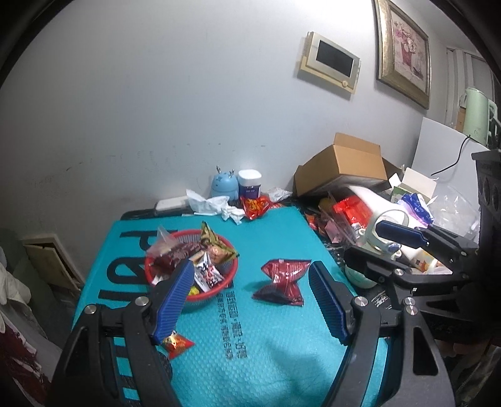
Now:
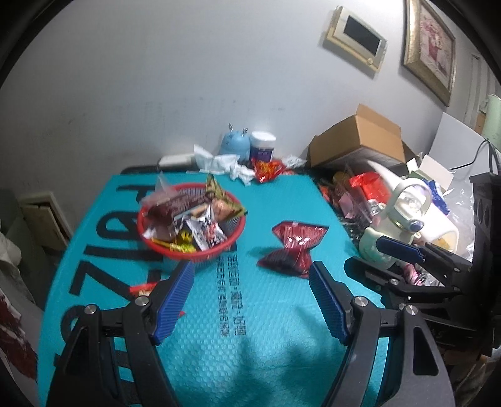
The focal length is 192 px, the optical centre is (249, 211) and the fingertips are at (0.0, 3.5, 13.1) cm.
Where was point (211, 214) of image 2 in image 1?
[208, 260]
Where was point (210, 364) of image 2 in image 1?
[219, 383]
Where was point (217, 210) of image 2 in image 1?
[213, 255]
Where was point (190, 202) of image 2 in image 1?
[189, 251]
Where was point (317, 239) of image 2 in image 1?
[302, 272]
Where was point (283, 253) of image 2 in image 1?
[272, 287]
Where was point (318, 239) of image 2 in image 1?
[303, 272]
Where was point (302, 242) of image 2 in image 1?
[288, 277]
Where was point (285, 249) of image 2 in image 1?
[274, 284]
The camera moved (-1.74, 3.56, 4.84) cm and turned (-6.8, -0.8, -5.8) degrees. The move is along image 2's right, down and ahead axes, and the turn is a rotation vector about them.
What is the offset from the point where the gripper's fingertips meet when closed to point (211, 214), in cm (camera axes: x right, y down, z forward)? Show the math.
Match in image 1: (208, 260)
Lens distortion: too large to triangulate
Estimated depth: about 30.5 cm
Right of the camera = (x - centre x) * depth / focal length = (211 - 249) * 30.5 / 192 = -6.0 cm
Down from the camera = (y - centre y) * depth / focal length = (214 - 211) * 30.5 / 192 = 0.5 cm
Offset = (right, down, depth) - fingertips = (-6.0, 0.5, 30.5) - (0.0, 3.5, 13.1) = (-6.0, -3.0, 17.4) cm
Is that point where the fingertips would close? no
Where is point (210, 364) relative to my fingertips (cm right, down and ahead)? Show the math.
Match in image 1: (219, 383)
Lens distortion: too large to triangulate
Estimated depth: about 18.1 cm
Right of the camera: about -4.8 cm
Down from the camera: about 19.3 cm
Offset = (right, down, depth) - fingertips = (-4.8, 19.3, 18.1) - (0.0, 3.5, 13.1) = (-4.8, 15.8, 5.0) cm
Is that point where the fingertips would close? no
